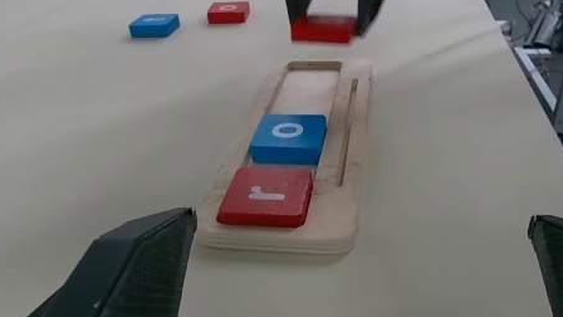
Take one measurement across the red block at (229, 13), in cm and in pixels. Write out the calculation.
Real span ≈ 3.2 cm
Edge pixels: (207, 13), (249, 13)
Span in pixels = 249 - 207 = 42 px
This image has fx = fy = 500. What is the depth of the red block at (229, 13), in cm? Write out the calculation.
Depth = focal length · real span / span in pixels = 500 · 3.2 / 42 = 38.1 cm
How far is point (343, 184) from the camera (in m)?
0.19
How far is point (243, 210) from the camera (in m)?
0.17
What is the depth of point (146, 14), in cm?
38.9
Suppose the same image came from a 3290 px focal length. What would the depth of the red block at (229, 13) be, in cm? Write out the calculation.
Depth = focal length · real span / span in pixels = 3290 · 3.2 / 42 = 250.7 cm
